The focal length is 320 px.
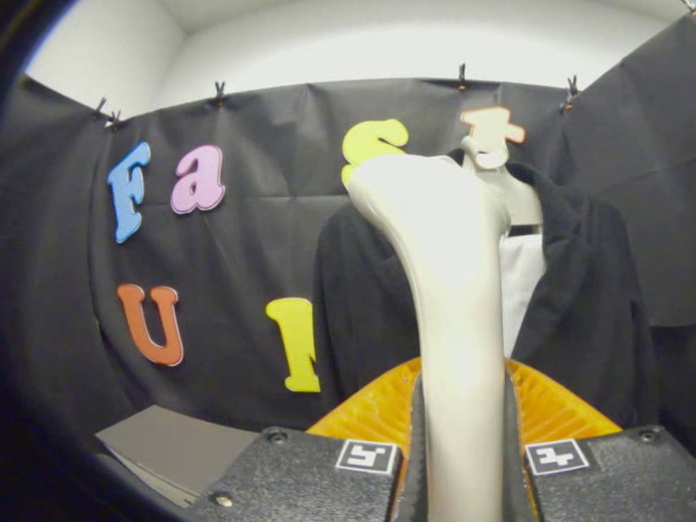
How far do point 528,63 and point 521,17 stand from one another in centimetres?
44.8

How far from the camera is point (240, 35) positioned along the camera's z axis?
1.09 meters

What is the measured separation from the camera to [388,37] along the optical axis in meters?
0.99

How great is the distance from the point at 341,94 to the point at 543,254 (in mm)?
803

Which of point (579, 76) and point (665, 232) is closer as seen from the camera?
point (665, 232)

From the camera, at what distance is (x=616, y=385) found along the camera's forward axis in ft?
0.87

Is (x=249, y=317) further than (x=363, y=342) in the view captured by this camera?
Yes

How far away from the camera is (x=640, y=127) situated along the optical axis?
0.42 meters

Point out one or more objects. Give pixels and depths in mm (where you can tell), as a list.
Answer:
- pale mannequin form [512,194]: 344 mm
- black jacket [588,305]: 289 mm
- cream-white garment steamer [452,285]

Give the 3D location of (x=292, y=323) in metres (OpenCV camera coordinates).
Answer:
(-0.158, 0.186, 0.842)

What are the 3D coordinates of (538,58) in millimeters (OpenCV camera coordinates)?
(661, -918, 859)

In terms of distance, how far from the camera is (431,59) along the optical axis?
867 millimetres

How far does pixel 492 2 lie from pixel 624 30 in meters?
0.76

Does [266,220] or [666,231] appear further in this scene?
[266,220]

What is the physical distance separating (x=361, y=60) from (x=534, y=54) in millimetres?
697

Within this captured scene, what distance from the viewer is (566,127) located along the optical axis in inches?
28.75

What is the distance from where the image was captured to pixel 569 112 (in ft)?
2.29

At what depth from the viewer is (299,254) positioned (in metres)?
0.84
